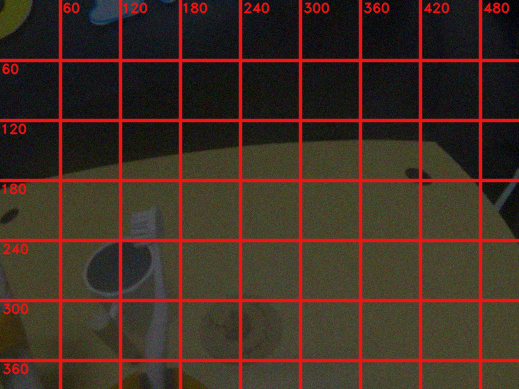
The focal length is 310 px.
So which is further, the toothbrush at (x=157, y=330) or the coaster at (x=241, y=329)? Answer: the coaster
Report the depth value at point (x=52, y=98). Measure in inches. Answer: about 20.9 inches
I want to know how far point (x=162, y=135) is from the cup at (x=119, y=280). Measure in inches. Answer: about 16.2 inches
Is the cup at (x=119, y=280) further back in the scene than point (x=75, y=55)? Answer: nope
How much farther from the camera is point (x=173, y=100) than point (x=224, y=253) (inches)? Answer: about 6.2 inches
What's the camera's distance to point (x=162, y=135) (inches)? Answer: about 24.5 inches
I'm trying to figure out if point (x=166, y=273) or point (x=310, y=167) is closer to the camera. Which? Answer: point (x=166, y=273)
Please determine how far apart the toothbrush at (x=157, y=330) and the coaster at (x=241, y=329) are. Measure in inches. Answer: about 7.9 inches
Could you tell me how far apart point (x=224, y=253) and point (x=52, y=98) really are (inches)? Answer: about 21.2 inches
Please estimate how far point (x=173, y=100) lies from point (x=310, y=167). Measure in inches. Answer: about 12.0 inches
